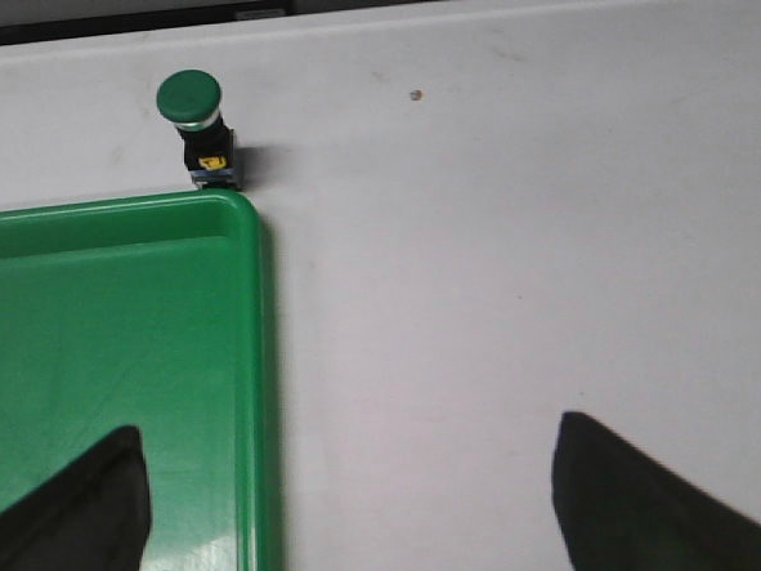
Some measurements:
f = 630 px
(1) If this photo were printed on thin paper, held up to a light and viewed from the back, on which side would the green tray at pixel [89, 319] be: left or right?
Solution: Right
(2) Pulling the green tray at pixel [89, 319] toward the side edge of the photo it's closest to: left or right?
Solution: Left
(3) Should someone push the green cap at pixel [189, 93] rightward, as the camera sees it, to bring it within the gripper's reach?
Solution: Yes
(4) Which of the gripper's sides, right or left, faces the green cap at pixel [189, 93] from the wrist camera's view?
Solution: Left
